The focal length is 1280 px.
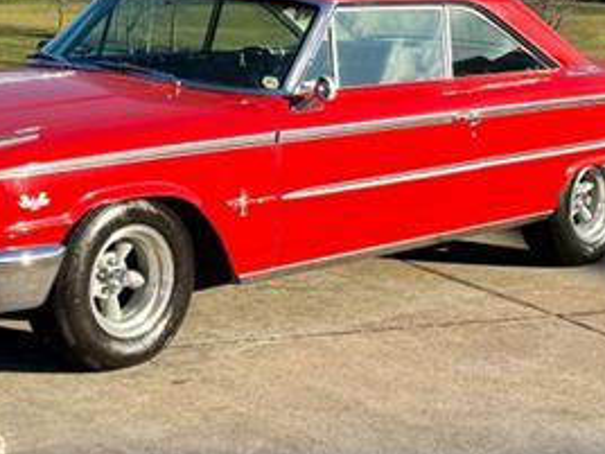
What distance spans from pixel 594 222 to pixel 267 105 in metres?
2.55

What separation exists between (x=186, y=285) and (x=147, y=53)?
4.37 feet

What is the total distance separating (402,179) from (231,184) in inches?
39.7

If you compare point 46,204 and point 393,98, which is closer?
point 46,204

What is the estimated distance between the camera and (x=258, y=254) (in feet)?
17.4

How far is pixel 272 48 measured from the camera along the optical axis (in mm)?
5669

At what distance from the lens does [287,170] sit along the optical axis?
5.33 metres

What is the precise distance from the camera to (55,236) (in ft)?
15.1

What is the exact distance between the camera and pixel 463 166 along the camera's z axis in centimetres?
609

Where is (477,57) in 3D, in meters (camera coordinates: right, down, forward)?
(0.86, -0.84, 6.34)

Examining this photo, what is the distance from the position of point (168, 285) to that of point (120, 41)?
4.86ft

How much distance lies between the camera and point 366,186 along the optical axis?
5.66 meters

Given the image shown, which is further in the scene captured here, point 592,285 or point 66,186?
point 592,285

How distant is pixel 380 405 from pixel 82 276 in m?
1.20

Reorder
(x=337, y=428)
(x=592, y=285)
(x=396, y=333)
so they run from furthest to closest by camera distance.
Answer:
1. (x=592, y=285)
2. (x=396, y=333)
3. (x=337, y=428)

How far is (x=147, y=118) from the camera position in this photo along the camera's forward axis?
4906 mm

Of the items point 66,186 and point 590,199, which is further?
point 590,199

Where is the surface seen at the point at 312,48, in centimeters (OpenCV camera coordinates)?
(4, -78, 559)

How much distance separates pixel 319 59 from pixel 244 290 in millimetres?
1356

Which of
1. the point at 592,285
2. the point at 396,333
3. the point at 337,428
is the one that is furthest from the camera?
the point at 592,285

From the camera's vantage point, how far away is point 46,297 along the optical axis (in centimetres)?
466

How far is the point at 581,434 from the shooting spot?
14.9 feet

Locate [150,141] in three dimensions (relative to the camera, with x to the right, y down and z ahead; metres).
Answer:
(-0.57, -0.32, 4.78)
